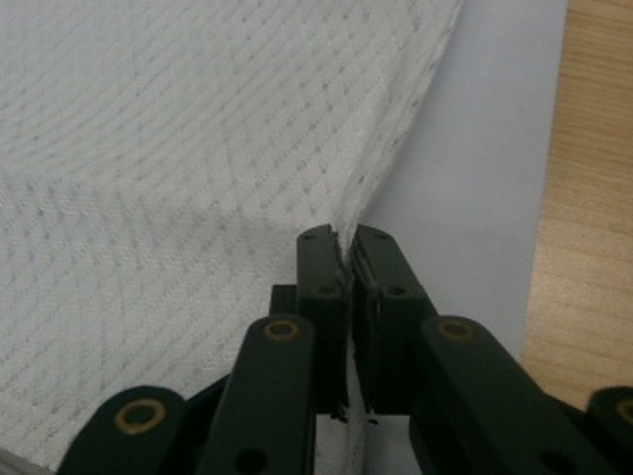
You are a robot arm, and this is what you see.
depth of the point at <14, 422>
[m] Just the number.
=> 0.107
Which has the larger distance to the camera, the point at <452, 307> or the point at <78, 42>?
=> point at <78, 42>
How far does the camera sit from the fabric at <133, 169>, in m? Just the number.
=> 0.141
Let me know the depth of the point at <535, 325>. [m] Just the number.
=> 0.138
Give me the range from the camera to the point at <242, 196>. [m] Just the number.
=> 0.126
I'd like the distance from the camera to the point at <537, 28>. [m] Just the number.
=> 0.149
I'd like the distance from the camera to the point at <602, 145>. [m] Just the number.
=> 0.152
